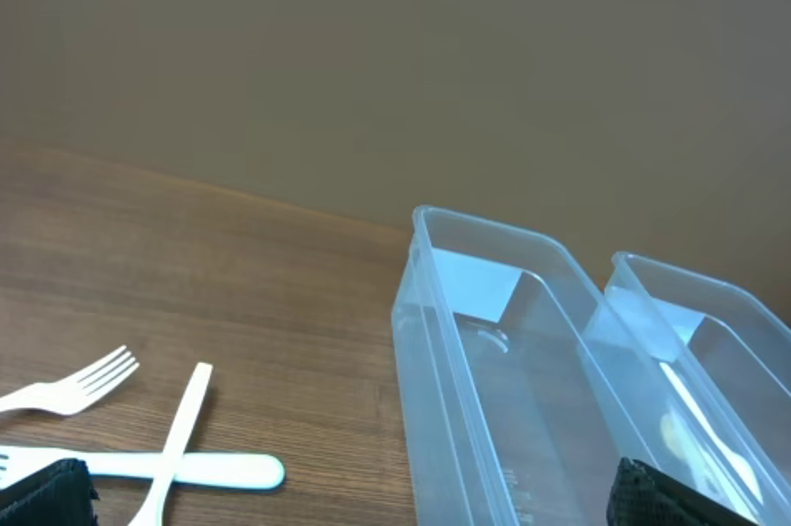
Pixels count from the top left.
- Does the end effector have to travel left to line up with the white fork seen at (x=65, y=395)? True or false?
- true
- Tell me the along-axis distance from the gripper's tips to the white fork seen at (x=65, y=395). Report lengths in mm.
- The white fork seen at (x=65, y=395): 175 millimeters.
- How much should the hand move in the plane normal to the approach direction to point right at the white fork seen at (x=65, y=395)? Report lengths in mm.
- It's 162 millimeters left and 112 millimeters down.
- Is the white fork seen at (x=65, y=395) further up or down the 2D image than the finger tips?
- The white fork seen at (x=65, y=395) is further up in the 2D image.
